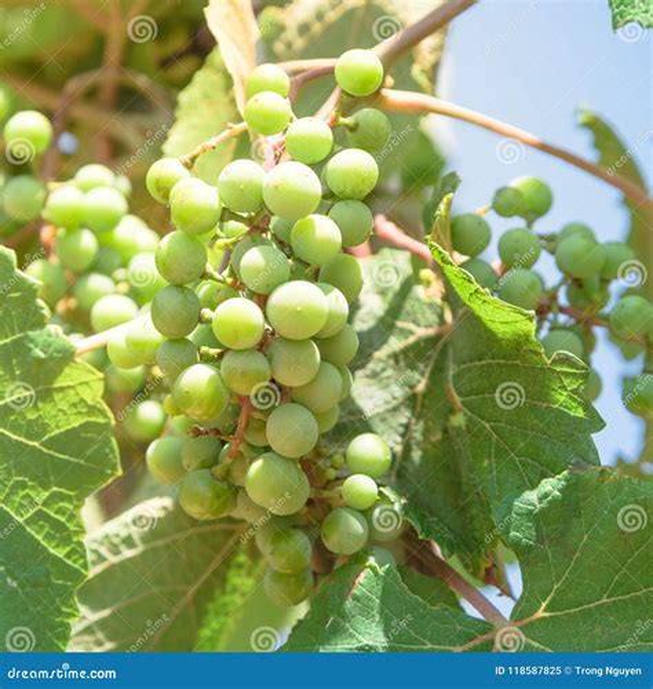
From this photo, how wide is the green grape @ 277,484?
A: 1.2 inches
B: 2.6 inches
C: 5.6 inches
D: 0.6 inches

D: 0.6 inches

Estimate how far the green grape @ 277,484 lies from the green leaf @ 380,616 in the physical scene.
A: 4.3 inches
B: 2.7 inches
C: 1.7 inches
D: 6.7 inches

C: 1.7 inches

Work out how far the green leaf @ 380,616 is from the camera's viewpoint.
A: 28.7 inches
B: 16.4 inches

B: 16.4 inches

